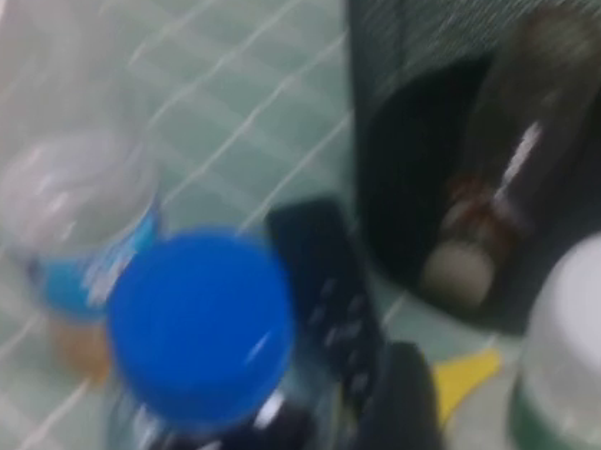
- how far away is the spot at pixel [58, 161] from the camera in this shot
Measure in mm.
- 297 millimeters
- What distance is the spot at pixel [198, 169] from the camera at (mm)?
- 506 millimeters
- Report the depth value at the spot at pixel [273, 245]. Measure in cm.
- 45.2 centimeters
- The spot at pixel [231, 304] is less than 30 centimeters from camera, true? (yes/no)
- yes
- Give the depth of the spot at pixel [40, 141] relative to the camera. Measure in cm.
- 28.7 centimeters
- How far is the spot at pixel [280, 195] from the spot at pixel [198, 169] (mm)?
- 52 millimeters
